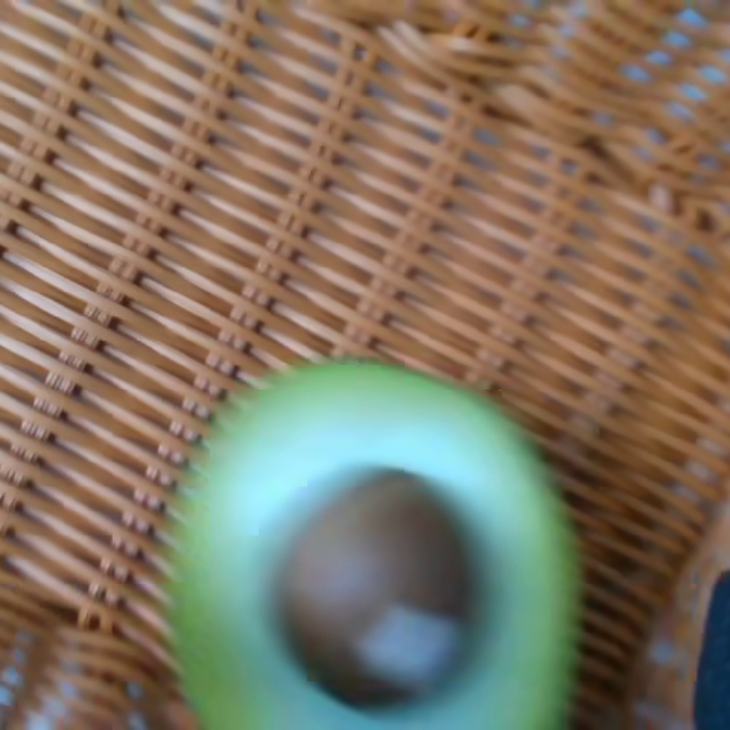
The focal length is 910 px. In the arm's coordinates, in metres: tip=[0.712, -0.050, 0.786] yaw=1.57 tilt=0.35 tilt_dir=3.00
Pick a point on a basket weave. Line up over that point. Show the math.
Basket weave: at (125, 228)
Where the gripper would land: (317, 534)
Offset right in the picture ≈ -0.039 m
Offset up in the picture ≈ 0.058 m
Picture right, in the arm's axes = (cos(yaw), sin(yaw)) = (cos(1.57), sin(1.57)) = (0.001, 1.000)
Picture up, in the arm's axes = (-sin(yaw), cos(yaw)) = (-1.000, 0.001)
Move = offset right * picture right + offset up * picture up = -0.039 * (0.001, 1.000) + 0.058 * (-1.000, 0.001) = (-0.058, -0.039) m
Target = tip + move = (0.712, -0.050) + (-0.058, -0.039) = (0.654, -0.089) m
Distance to move = sqrt((-0.058)^2 + (-0.039)^2) = 0.070 m
Lined up before moving (within 0.02 m)? 0.070 >= 0.02, so no
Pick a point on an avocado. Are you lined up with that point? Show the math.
Avocado: at (376, 555)
Where the gripper would land: (317, 534)
Offset right in the picture ≈ 0.010 m
Offset up in the picture ≈ -0.004 m
Picture right, in the arm's axes = (cos(yaw), sin(yaw)) = (cos(1.57), sin(1.57)) = (0.001, 1.000)
Picture up, in the arm's axes = (-sin(yaw), cos(yaw)) = (-1.000, 0.001)
Move = offset right * picture right + offset up * picture up = 0.010 * (0.001, 1.000) + (-0.004) * (-1.000, 0.001) = (0.004, 0.010) m
Target = tip + move = (0.712, -0.050) + (0.004, 0.010) = (0.716, -0.040) m
Distance to move = sqrt(0.004^2 + 0.010^2) = 0.011 m
Lined up (within 0.02 m)? 0.011 < 0.02, so yes
